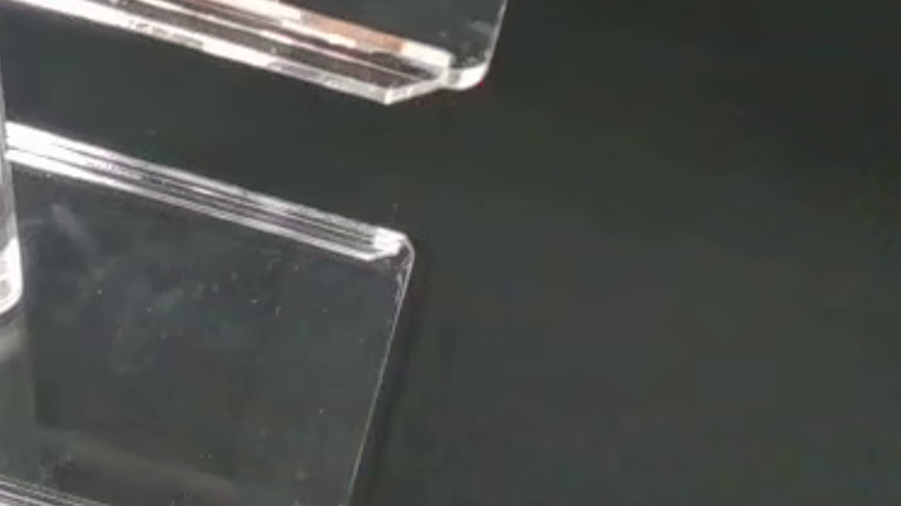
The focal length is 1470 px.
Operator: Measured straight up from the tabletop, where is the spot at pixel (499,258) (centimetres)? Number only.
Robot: 0
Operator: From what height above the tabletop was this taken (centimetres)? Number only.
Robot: 34
